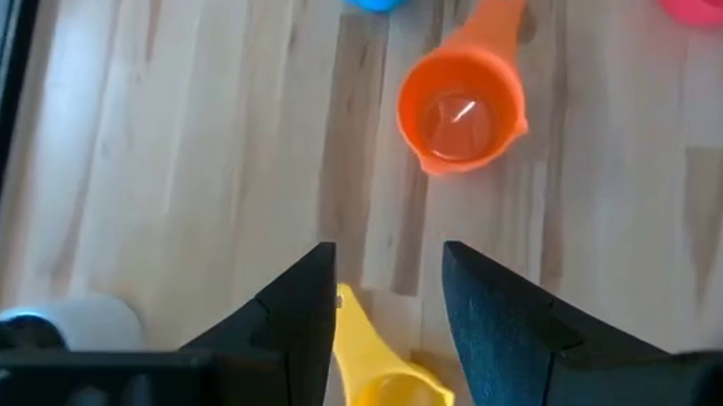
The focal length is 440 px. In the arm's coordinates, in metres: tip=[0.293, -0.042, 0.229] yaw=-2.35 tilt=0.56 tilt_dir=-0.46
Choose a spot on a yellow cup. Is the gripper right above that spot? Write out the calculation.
Yellow cup: pixel (379, 380)
Spot straight below the gripper: (431, 267)
Gap right in the image ≈ -0.038 m
Gap up in the image ≈ -0.078 m
Image right, in the arm's axes = (cos(yaw), sin(yaw)) = (cos(-2.35), sin(-2.35)) = (-0.703, -0.711)
Image up, in the arm's axes = (-sin(yaw), cos(yaw)) = (0.711, -0.703)
Move = gap right · image right + gap up · image up = -0.038 · (-0.703, -0.711) + (-0.078) · (0.711, -0.703) = (-0.029, 0.082) m
New position = tip + move = (0.293, -0.042) + (-0.029, 0.082) = (0.264, 0.040) m
Distance to move = √((-0.029)² + 0.082²) = 0.087 m
Lined up (within 0.02 m)? 0.087 ≥ 0.02, so no
